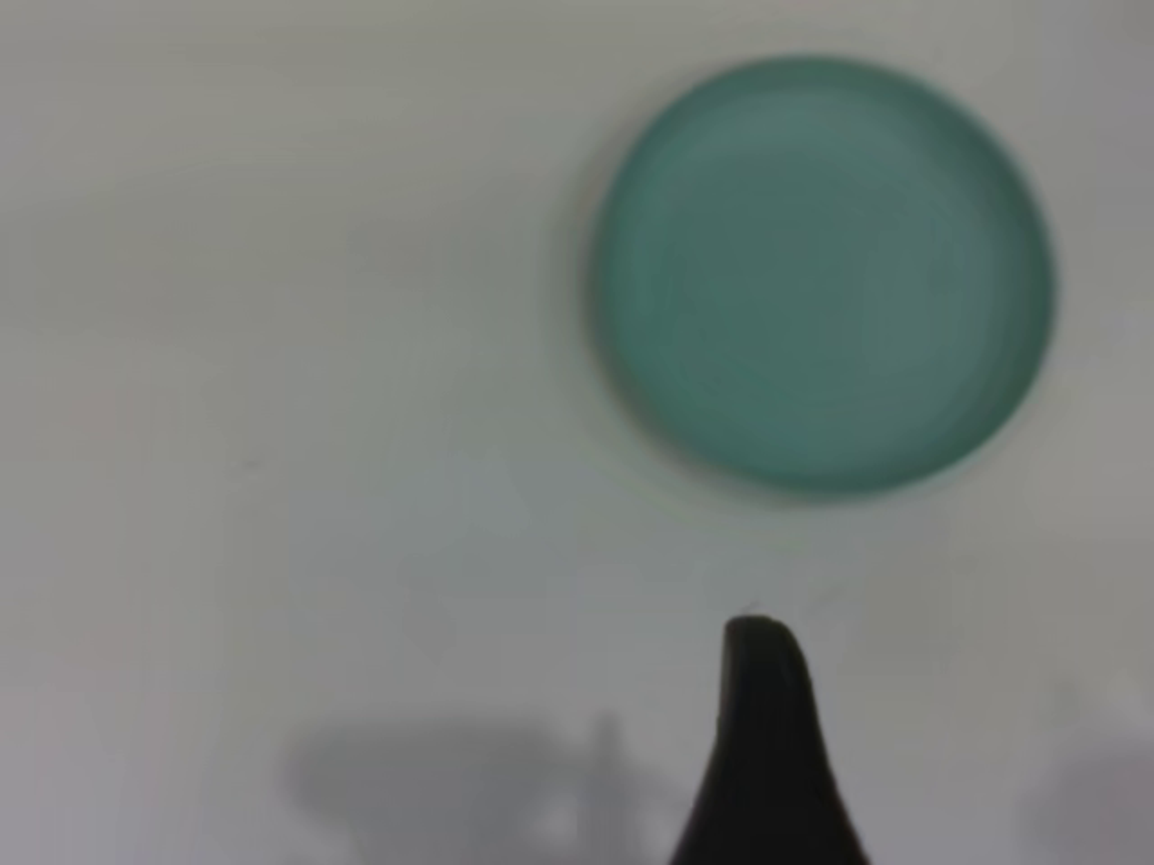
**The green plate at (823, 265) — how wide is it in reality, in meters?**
0.198 m.

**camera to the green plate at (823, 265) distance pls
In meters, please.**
0.493 m.

